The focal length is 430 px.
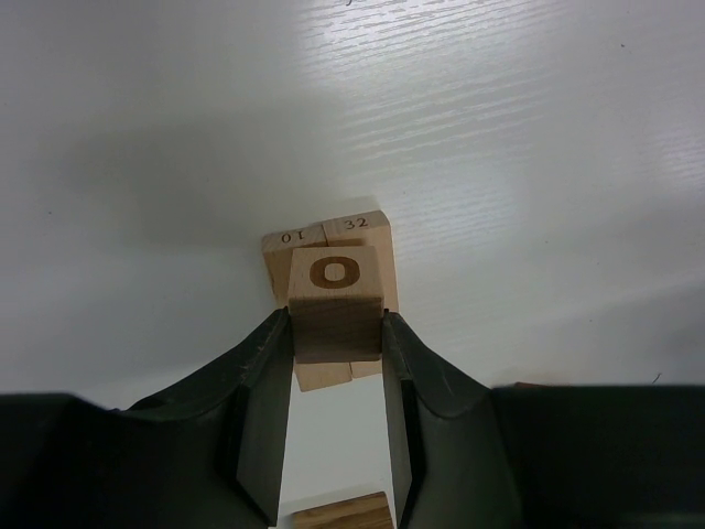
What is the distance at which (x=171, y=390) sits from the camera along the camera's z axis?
0.265 ft

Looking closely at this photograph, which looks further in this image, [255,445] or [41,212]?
[41,212]

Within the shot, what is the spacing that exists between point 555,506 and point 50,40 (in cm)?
16.4

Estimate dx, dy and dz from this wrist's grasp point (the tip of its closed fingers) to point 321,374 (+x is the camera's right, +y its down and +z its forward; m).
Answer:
(-0.009, 0.030, 0.043)

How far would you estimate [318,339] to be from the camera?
0.463 feet

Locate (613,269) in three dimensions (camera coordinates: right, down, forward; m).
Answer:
(0.125, 0.002, 0.210)

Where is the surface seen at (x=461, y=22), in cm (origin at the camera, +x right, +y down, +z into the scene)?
(3.5, -8.1, 14.3)

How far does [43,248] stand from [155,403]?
0.12m

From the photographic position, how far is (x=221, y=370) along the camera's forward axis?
0.300ft

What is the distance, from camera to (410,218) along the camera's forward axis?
0.579 ft

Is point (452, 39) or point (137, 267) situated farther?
point (137, 267)

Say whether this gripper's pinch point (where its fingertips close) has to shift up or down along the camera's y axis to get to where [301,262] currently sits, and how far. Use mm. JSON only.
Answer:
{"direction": "up", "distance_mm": 19}

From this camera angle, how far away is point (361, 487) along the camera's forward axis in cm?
26.4

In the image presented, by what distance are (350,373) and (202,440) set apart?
0.14m

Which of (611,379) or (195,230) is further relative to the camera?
(611,379)

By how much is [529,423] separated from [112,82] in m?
0.15

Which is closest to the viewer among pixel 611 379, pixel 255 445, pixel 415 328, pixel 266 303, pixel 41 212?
pixel 255 445

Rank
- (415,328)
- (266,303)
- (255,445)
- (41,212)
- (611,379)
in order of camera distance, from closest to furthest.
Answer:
1. (255,445)
2. (41,212)
3. (266,303)
4. (415,328)
5. (611,379)

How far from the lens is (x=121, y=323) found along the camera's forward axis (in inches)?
6.98

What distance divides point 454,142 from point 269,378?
11.1 centimetres

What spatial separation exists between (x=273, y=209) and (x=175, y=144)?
0.04 metres

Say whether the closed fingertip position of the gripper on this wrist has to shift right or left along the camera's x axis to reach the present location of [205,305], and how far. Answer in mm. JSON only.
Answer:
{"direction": "left", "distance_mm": 56}

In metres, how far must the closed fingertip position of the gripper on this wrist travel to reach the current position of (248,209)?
0.05

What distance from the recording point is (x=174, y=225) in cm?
16.1

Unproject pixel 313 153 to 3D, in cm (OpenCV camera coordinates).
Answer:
(-1.6, -4.0, 15.6)

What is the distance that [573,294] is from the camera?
21.3 centimetres

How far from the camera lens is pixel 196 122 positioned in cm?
14.4
